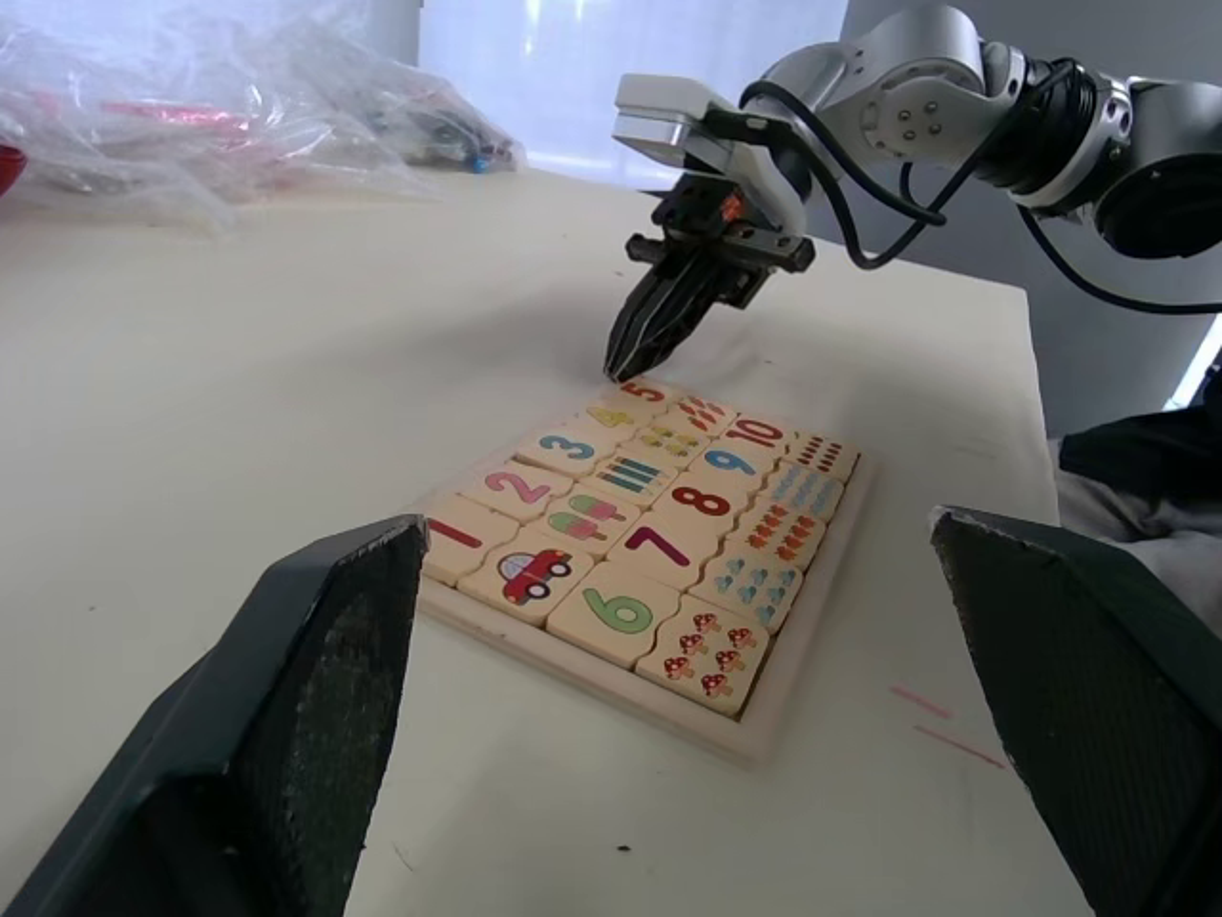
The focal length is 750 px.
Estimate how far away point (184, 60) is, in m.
0.561
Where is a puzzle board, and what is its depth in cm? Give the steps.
Position in the image: (646, 553)
Edges: (462, 478), (820, 611)
Span in pixels = sqrt((820 - 462)**2 + (611 - 478)**2) = 382 px
Real span ~ 12.5 cm
Depth = focal length * real span / span in pixels = 750 * 12.5 / 382 = 24.5 cm
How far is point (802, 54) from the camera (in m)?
0.370
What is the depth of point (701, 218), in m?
0.336
